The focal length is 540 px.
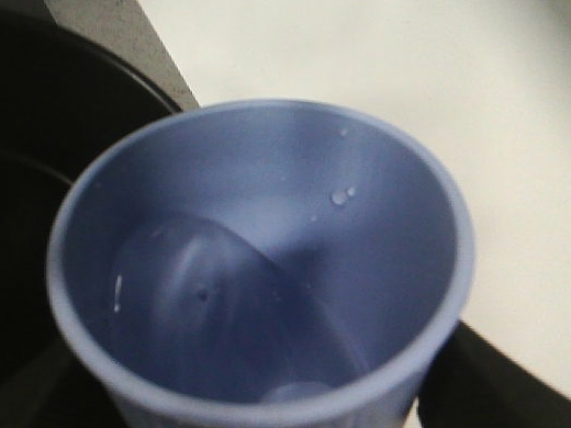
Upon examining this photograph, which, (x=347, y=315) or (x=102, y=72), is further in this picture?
(x=102, y=72)

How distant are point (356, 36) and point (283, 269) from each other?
27.0 cm

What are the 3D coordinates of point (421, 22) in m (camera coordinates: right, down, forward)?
(0.090, -0.127, 0.360)

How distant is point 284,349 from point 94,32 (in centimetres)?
36.6

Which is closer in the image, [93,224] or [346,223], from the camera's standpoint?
[93,224]

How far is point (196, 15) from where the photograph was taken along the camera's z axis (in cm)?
45.5

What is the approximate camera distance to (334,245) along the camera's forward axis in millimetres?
158

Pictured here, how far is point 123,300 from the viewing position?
13.4 cm

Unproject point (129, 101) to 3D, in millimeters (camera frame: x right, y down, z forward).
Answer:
(-69, -50, 235)

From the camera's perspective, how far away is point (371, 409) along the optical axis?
0.283 ft

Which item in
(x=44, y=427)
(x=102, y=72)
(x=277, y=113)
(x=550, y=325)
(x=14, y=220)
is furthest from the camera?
(x=550, y=325)

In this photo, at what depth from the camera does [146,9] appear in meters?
0.483

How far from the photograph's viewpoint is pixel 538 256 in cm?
36.0

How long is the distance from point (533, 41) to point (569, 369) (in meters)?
0.215

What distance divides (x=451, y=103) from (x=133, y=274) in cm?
28.5

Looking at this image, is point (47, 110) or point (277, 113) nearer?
point (277, 113)

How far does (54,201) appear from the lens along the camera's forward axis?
0.259m

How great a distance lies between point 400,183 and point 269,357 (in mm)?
72

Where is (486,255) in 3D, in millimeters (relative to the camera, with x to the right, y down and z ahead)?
(138, 28, 377)

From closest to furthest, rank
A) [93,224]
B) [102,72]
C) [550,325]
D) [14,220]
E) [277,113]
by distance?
[93,224], [277,113], [102,72], [14,220], [550,325]

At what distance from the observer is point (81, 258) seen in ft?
0.359

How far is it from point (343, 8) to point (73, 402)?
0.354 metres

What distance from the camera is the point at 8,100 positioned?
227 millimetres
